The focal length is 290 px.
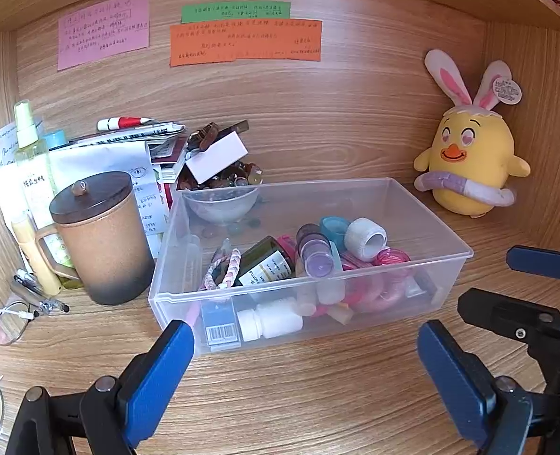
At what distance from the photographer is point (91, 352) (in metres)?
0.209

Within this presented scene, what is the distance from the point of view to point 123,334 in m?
0.231

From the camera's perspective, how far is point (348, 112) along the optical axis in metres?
0.412

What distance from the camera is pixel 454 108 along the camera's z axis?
14.69 inches

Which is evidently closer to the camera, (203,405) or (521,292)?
(203,405)

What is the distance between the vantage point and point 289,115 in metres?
0.402

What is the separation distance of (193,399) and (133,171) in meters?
0.227

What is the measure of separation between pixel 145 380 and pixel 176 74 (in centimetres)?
38.1

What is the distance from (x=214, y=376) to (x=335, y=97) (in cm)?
39.0

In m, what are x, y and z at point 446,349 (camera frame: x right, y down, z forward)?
(0.055, 0.041, 0.079)

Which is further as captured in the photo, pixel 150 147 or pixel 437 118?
pixel 437 118

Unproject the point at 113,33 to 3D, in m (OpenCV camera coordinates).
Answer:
(-0.232, -0.264, 0.279)

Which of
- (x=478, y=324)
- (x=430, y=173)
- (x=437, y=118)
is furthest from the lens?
(x=437, y=118)

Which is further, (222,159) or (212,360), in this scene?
(222,159)

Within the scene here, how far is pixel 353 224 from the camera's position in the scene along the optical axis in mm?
267

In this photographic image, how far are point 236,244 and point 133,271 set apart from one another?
12.9 centimetres

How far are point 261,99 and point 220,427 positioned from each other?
0.385 meters

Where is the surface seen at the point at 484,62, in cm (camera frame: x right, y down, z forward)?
(36.5, -31.4, 37.1)

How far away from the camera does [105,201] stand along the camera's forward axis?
0.209 metres

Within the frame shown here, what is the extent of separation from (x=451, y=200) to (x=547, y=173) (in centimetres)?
17.5

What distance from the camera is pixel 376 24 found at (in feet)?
1.114

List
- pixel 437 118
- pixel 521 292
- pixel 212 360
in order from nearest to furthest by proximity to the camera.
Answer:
pixel 212 360, pixel 521 292, pixel 437 118

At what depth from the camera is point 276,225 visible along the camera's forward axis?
343mm
